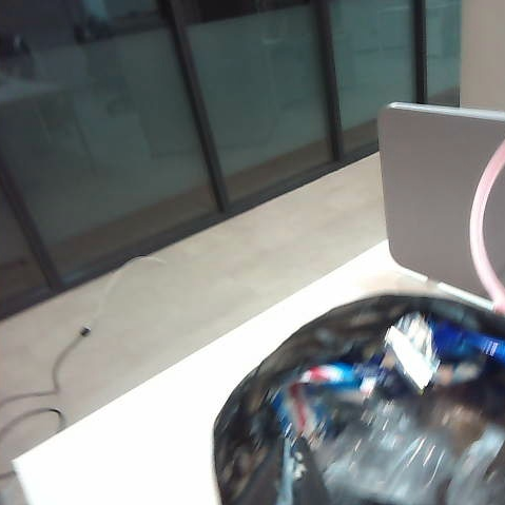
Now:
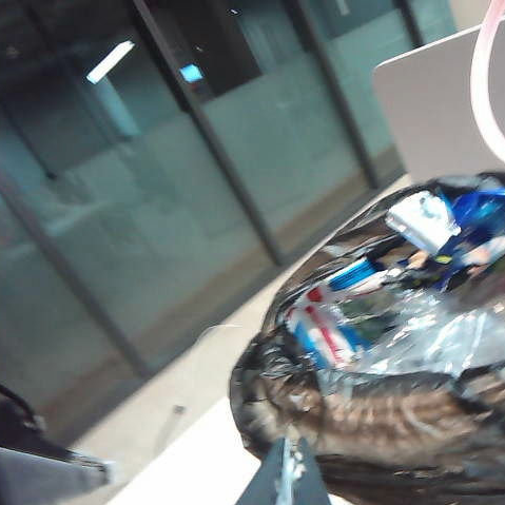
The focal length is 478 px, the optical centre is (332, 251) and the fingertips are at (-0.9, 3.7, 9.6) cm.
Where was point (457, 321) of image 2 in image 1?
[417, 447]
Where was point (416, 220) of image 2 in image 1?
[410, 354]
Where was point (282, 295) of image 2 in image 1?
[274, 368]
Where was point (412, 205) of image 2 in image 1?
[408, 331]
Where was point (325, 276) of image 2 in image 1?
[313, 361]
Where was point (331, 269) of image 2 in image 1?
[319, 354]
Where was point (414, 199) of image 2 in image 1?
[410, 322]
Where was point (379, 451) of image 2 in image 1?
out of view
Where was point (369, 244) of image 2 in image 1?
[357, 337]
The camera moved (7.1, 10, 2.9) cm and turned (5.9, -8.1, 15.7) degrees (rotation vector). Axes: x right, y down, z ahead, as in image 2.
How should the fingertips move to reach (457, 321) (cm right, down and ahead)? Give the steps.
In image 1: (417, 447)
Lens distortion: small
Corrected for the turn = (417, 447) rotated by (-5.9, 8.1, -15.7) degrees = (557, 474)
Parallax in y = 474 - 321 = 153 px
Pixels from centre = 474 - 251 = 223 px
Depth = (focal length * move down - pixels from centre * move ahead) / parallax = (478 * 10 - 223 * 2.9) / 153 = (4780 - 646.7) / 153 = 4133.3 / 153 = 27.0 cm
Right of the camera = (x - centre x) * depth / focal length = (457 - 332) * 27.0 / 478 = 7.1 cm
Down from the camera = (y - centre y) * depth / focal length = (321 - 251) * 27.0 / 478 = 4.0 cm
Offset = (right, down, depth) - fingertips = (7.1, 4.0, 27.0) - (-0.9, 3.7, 9.6) = (8.0, 0.3, 17.4) cm
Between the fingers? no
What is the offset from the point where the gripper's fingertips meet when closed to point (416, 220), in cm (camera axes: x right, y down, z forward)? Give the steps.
In image 1: (410, 354)
Lens distortion: small
Corrected for the turn = (410, 354) rotated by (-5.9, 8.1, -15.7) degrees = (518, 375)
Parallax in y = 375 - 220 = 155 px
Pixels from centre = 375 - 251 = 124 px
Depth = (focal length * move down - pixels from centre * move ahead) / parallax = (478 * 10 - 124 * 2.9) / 155 = (4780 - 359.6) / 155 = 4420.4 / 155 = 28.5 cm
Right of the camera = (x - centre x) * depth / focal length = (416 - 332) * 28.5 / 478 = 5.0 cm
Down from the camera = (y - centre y) * depth / focal length = (220 - 251) * 28.5 / 478 = -1.8 cm
Offset = (right, down, depth) - fingertips = (5.0, -1.8, 28.5) - (-0.9, 3.7, 9.6) = (5.9, -5.5, 18.9) cm
Between the fingers? no
